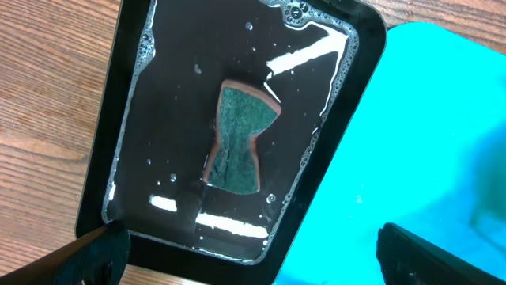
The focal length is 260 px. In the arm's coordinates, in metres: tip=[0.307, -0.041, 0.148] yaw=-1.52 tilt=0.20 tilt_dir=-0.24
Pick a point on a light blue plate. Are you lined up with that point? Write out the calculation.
Light blue plate: at (415, 176)
Spot straight below the gripper: (244, 142)
Gap right in the picture ≈ 0.176 m
Gap up in the picture ≈ -0.044 m
Picture right, in the arm's axes = (cos(yaw), sin(yaw)) = (cos(-1.52), sin(-1.52)) = (0.051, -0.999)
Picture up, in the arm's axes = (-sin(yaw), cos(yaw)) = (0.999, 0.051)
Move = gap right × picture right + gap up × picture up = 0.176 × (0.051, -0.999) + (-0.044) × (0.999, 0.051) = (-0.035, -0.178) m
New position = tip + move = (0.307, -0.041) + (-0.035, -0.178) = (0.272, -0.219) m
Length of the move = √((-0.035)² + (-0.178)²) = 0.181 m
Lined up (within 0.02 m)? 0.181 ≥ 0.02, so no
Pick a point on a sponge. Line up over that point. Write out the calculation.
Sponge: at (248, 110)
Spot straight below the gripper: (244, 142)
Gap right in the picture ≈ 0.003 m
Gap up in the picture ≈ 0.028 m
Picture right, in the arm's axes = (cos(yaw), sin(yaw)) = (cos(-1.52), sin(-1.52)) = (0.051, -0.999)
Picture up, in the arm's axes = (-sin(yaw), cos(yaw)) = (0.999, 0.051)
Move = gap right × picture right + gap up × picture up = 0.003 × (0.051, -0.999) + 0.028 × (0.999, 0.051) = (0.028, -0.002) m
New position = tip + move = (0.307, -0.041) + (0.028, -0.002) = (0.335, -0.043) m
Length of the move = √(0.028² + (-0.002)²) = 0.028 m
Lined up before moving (within 0.02 m)? 0.028 ≥ 0.02, so no
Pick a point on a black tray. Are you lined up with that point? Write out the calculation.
Black tray: at (159, 256)
Spot straight below the gripper: (244, 142)
Gap right in the picture ≈ -0.083 m
Gap up in the picture ≈ -0.116 m
Picture right, in the arm's axes = (cos(yaw), sin(yaw)) = (cos(-1.52), sin(-1.52)) = (0.051, -0.999)
Picture up, in the arm's axes = (-sin(yaw), cos(yaw)) = (0.999, 0.051)
Move = gap right × picture right + gap up × picture up = -0.083 × (0.051, -0.999) + (-0.116) × (0.999, 0.051) = (-0.120, 0.077) m
New position = tip + move = (0.307, -0.041) + (-0.120, 0.077) = (0.187, 0.036) m
Length of the move = √((-0.120)² + 0.077²) = 0.143 m
Lined up (within 0.02 m)? 0.143 ≥ 0.02, so no
